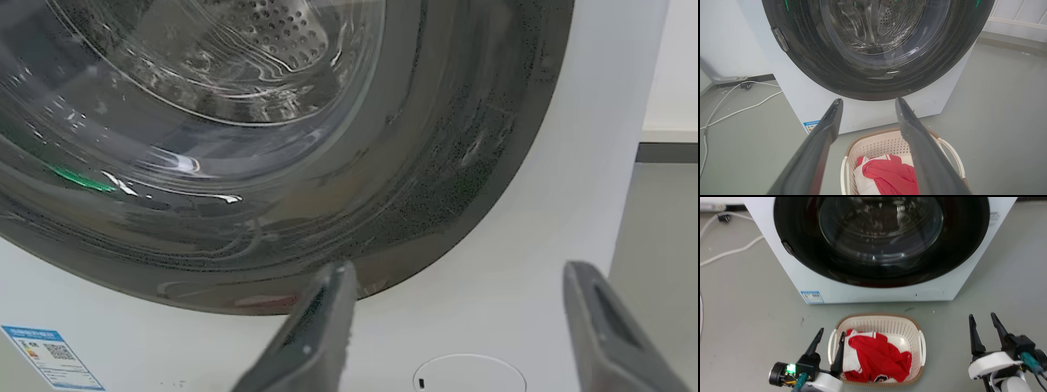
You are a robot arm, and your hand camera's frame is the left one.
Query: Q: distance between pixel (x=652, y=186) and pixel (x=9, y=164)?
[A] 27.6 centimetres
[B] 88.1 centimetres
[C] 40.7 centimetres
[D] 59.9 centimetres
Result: B
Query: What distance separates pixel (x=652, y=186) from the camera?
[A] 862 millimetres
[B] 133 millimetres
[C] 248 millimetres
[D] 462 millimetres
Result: A
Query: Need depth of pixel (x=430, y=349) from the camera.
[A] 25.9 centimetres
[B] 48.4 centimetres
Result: B
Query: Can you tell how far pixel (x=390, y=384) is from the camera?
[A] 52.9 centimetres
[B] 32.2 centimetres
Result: A
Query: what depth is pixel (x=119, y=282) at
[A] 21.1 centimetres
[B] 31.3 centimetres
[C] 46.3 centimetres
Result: C
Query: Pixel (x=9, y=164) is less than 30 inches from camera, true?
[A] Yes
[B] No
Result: A
